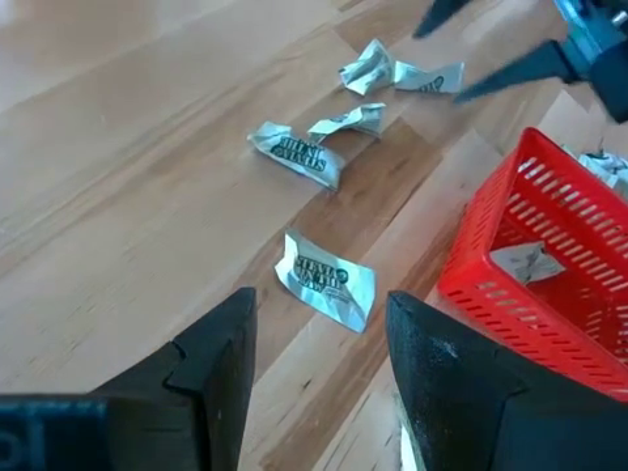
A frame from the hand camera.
Robot self-check: advance 0.3 m in gripper direction; still short of the bright red low-walled plastic basket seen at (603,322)? Yes or no?

no

In the wrist camera image, what side-to-side and up-down translation aligns the tool tip with the bright red low-walled plastic basket, in m?

right: 0.203; down: 0.095

